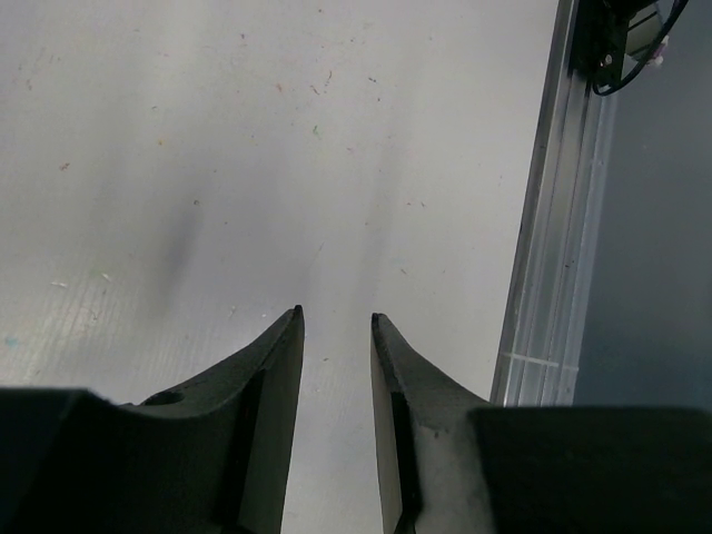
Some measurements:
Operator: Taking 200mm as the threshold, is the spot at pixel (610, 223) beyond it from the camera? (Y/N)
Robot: Y
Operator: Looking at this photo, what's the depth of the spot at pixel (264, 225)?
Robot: 305mm
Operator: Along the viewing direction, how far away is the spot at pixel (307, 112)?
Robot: 321mm
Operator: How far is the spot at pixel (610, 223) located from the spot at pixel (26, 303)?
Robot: 515mm
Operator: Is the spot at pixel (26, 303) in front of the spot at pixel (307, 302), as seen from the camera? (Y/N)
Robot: Y
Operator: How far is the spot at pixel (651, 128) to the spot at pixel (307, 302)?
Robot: 466mm
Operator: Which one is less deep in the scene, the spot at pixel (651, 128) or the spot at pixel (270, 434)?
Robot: the spot at pixel (270, 434)
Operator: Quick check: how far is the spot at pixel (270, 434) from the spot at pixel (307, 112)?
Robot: 275mm
